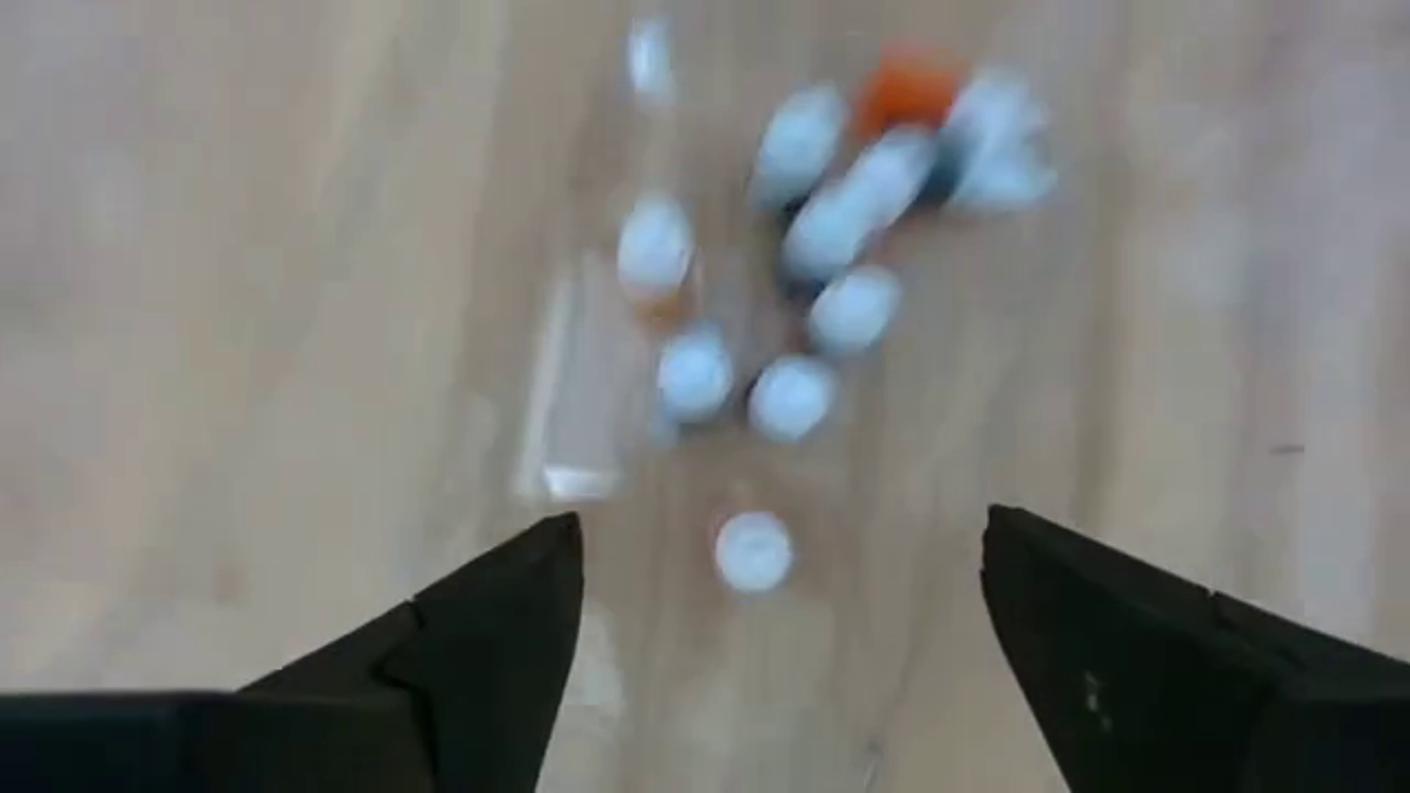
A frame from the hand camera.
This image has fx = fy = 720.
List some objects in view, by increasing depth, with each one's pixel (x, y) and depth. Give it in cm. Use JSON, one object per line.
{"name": "small white plastic piece", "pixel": [792, 397], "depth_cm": 16.1}
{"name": "small white plastic piece", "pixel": [655, 247], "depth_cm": 16.2}
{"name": "small white plastic piece", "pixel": [754, 549], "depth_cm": 16.4}
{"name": "small white plastic piece", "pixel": [858, 307], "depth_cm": 16.4}
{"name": "small white plastic piece", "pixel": [803, 137], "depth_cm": 16.4}
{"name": "small white plastic piece", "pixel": [836, 225], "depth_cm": 16.5}
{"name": "small white plastic piece", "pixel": [895, 168], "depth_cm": 16.5}
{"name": "orange cap", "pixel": [908, 87], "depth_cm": 19.1}
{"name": "small white plastic piece", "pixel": [999, 122], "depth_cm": 19.4}
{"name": "small white-capped vial", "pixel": [994, 102], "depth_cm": 19.4}
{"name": "small white plastic piece", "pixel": [562, 483], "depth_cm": 19.5}
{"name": "small white plastic piece", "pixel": [648, 56], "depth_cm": 20.5}

